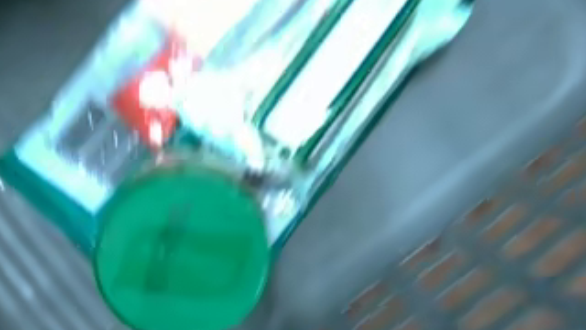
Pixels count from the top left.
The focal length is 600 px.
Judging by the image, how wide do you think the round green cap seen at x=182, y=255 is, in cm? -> roughly 6.6 cm
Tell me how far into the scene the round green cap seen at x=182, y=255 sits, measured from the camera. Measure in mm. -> It's roughly 217 mm from the lens.
